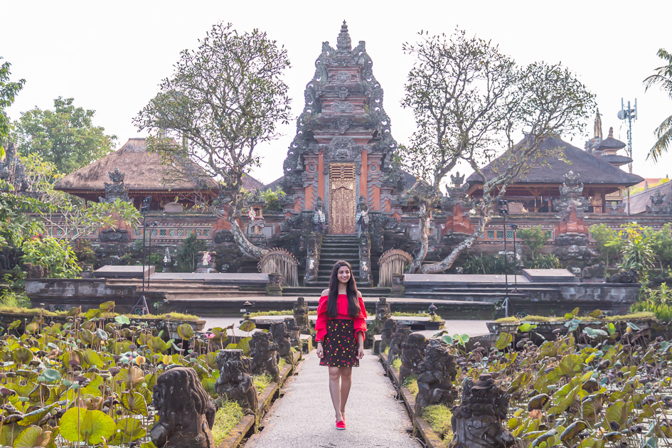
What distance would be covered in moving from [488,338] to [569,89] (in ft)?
41.5

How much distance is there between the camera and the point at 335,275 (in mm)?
5363

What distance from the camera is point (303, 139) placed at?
24.5 meters

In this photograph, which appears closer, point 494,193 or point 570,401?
point 570,401

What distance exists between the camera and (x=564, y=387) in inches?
169

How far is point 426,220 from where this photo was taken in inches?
805

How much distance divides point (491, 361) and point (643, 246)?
12974 mm

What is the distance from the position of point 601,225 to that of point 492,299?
31.0ft

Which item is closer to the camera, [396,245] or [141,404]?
[141,404]

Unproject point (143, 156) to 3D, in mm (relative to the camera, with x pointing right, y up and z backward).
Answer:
(-9598, 3382, -31188)

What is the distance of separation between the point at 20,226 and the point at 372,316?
7463 mm

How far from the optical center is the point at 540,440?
3711 millimetres

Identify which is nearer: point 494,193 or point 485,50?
point 485,50

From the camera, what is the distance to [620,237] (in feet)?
69.9

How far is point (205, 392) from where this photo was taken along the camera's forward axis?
4094 millimetres

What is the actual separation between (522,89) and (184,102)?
35.4 ft

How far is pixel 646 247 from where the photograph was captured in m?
17.9

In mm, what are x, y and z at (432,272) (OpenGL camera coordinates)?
(3102, -1551, -20234)

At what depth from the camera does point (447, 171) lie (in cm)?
2028

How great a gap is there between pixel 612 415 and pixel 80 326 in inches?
299

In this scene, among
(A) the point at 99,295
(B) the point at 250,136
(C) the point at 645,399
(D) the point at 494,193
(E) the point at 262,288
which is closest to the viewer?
(C) the point at 645,399

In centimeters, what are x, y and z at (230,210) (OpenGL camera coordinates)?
(-351, 46, -2077)

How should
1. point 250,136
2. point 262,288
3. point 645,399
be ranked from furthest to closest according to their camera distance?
1. point 250,136
2. point 262,288
3. point 645,399
